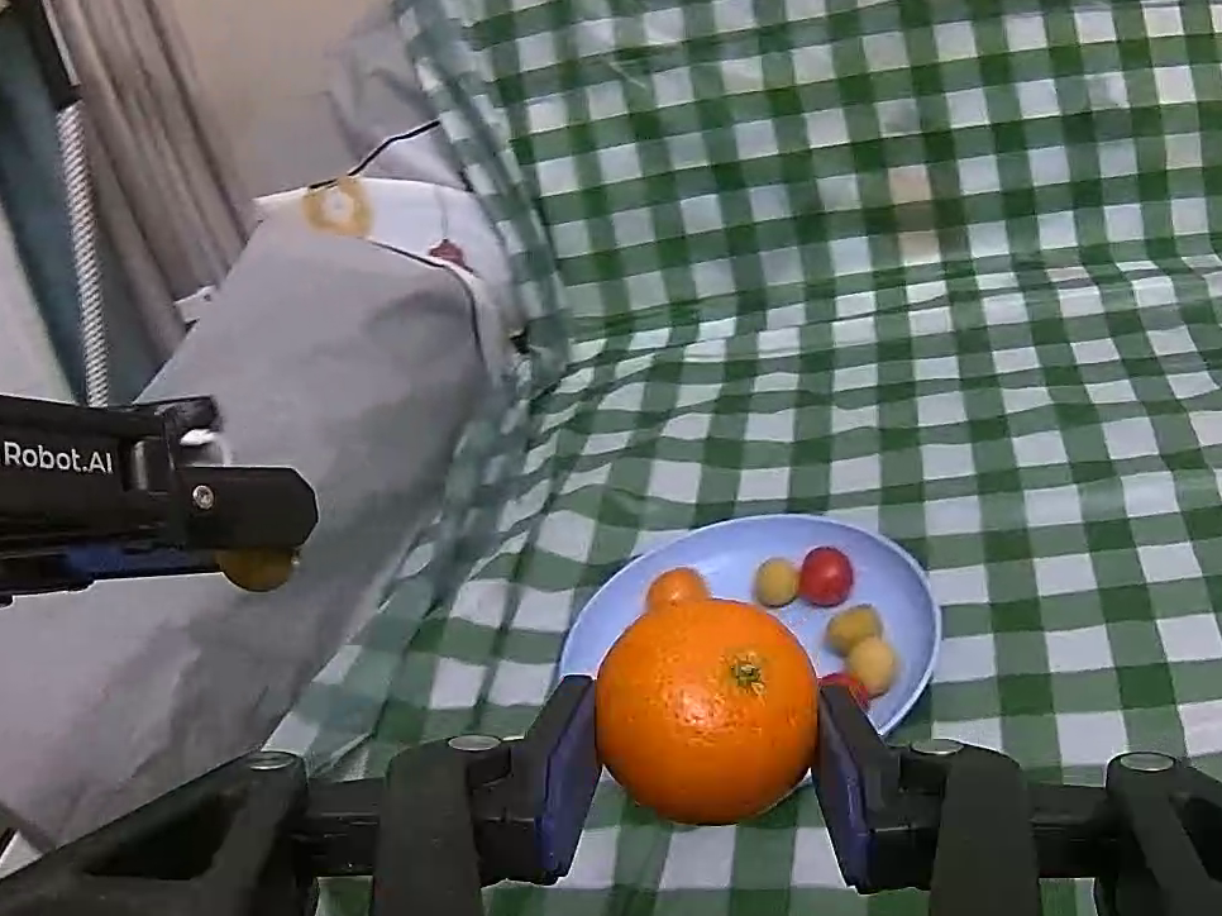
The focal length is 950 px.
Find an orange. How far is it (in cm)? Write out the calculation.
Pixel: (705, 692)
Edge pixels: (705, 600), (705, 823)
Span in pixels = 823 - 600 = 223 px
Real span ≈ 3.2 cm
Depth = focal length × real span / span in pixels = 950 × 3.2 / 223 = 13.6 cm
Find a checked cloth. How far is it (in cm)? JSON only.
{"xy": [1191, 201], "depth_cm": 71.0}
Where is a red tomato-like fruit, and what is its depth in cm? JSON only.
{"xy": [825, 572], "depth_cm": 50.8}
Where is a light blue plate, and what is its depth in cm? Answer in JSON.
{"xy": [726, 549], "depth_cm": 55.3}
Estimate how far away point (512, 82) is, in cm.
77.3
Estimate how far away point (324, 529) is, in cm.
55.2
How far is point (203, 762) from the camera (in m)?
0.429
